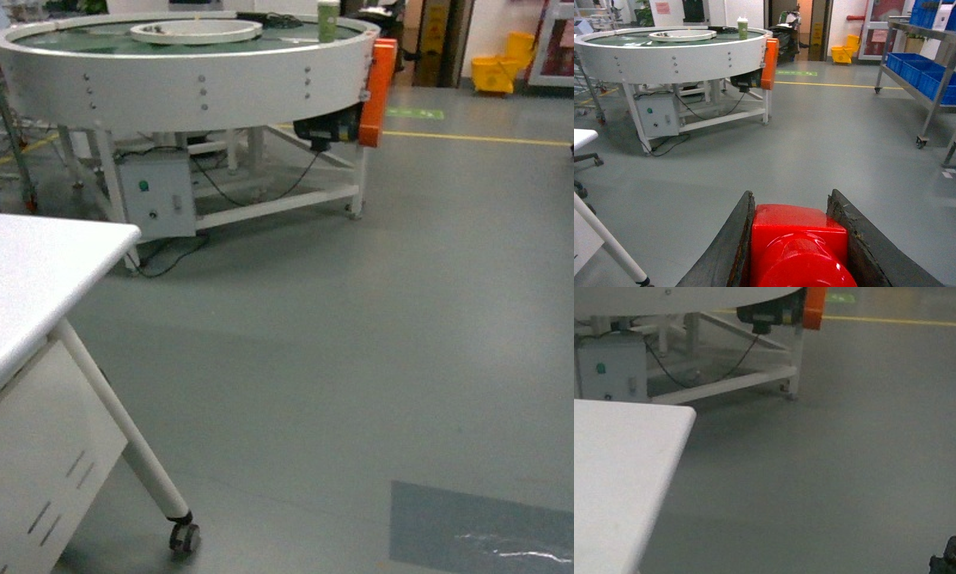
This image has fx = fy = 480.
Need depth of the spot at (614,351) from the camera. Report lengths in m.
Answer: 1.742 m.
What's the range from the camera to the spot at (642,548) in m?
Answer: 0.463 m.
If you measured from the camera, would the spot at (574,348) or the spot at (615,573) be closer?
Answer: The spot at (615,573).
Estimate the camera's range to the spot at (679,411). Report lengths in m.
Answer: 0.700 m.
Nearer to camera: the spot at (669,462), or the spot at (619,389)?
Answer: The spot at (669,462).
